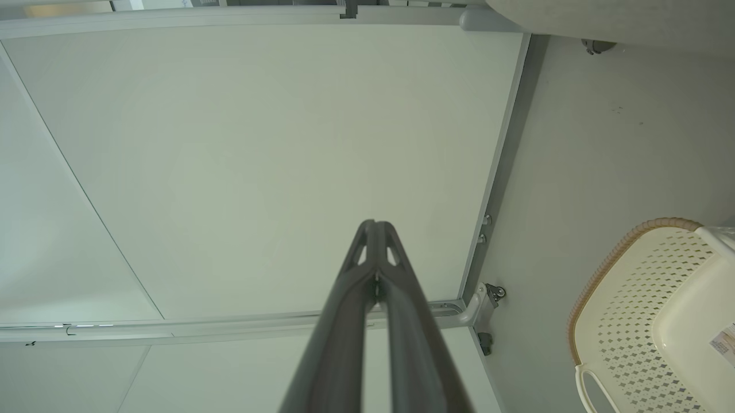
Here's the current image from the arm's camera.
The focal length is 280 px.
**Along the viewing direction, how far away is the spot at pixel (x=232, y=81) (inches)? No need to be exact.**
26in

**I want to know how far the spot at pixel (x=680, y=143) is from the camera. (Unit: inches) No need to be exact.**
16in

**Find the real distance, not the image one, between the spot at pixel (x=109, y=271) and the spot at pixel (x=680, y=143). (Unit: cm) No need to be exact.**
147cm

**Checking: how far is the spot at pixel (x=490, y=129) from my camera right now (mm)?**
766mm

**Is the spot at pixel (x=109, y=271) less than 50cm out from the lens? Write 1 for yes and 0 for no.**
0

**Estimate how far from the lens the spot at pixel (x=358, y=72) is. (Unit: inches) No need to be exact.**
26in

